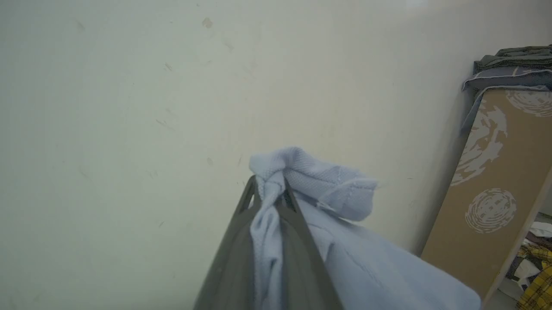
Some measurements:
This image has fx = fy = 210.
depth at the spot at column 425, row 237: 92.8 cm.
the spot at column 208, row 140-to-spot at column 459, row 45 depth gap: 28.3 cm.
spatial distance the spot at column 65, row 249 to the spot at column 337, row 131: 59.8 cm.
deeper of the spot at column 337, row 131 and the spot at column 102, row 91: The spot at column 337, row 131.
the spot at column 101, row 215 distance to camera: 36.4 cm.
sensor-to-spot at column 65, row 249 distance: 35.1 cm.
